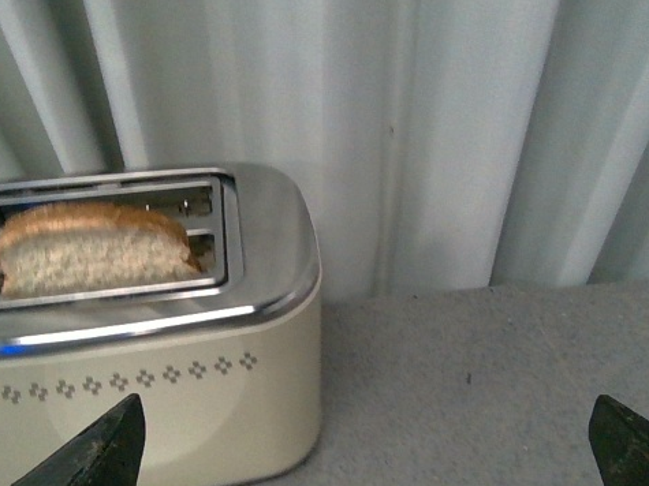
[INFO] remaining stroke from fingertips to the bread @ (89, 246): 0.16 m
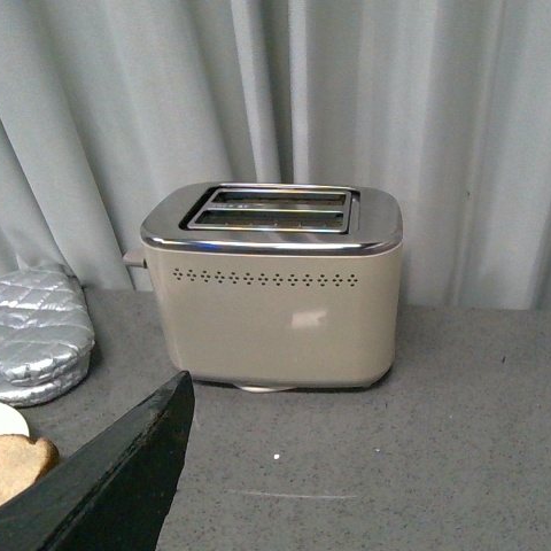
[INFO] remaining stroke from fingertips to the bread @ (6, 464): 0.19 m
